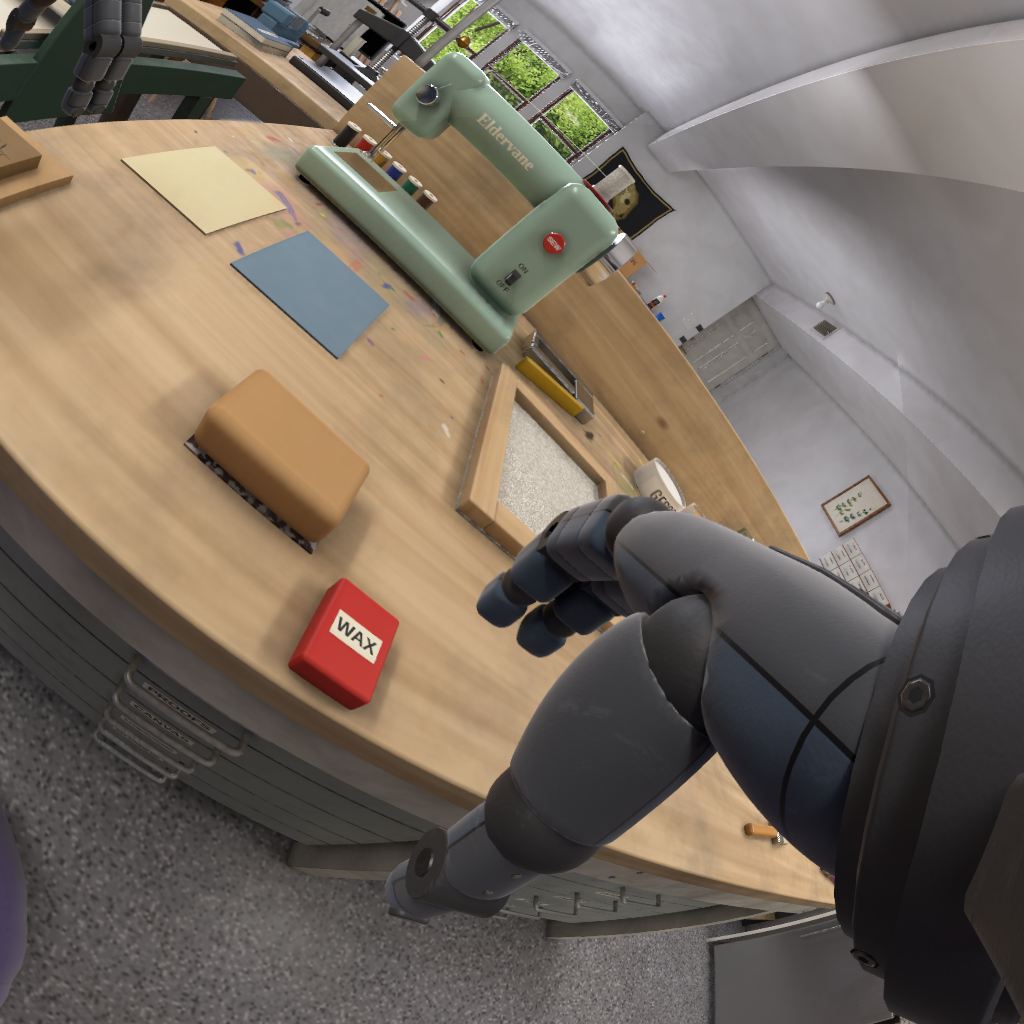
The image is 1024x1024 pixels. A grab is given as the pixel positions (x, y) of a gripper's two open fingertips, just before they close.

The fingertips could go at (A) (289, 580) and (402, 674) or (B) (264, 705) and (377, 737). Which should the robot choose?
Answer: A

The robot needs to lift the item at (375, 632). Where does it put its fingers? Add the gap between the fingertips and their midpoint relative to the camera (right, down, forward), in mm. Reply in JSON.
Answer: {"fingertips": [[292, 609], [385, 678]], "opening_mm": 66, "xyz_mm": [-94, 73, 258]}

